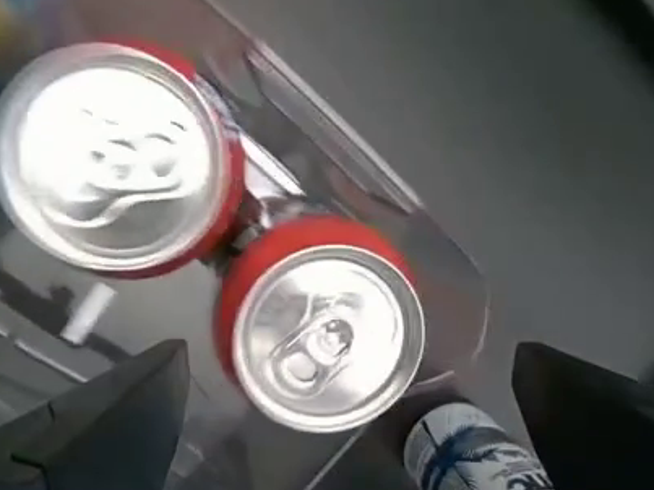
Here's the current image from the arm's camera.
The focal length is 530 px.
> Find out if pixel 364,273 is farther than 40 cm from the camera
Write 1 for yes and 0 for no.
0
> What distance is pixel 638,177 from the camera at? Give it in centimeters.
30.9 cm
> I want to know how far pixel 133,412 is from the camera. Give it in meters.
0.076 m
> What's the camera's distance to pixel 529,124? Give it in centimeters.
29.0 cm
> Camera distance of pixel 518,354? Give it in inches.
4.2 in
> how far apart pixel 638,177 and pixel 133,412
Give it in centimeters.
31.9 cm
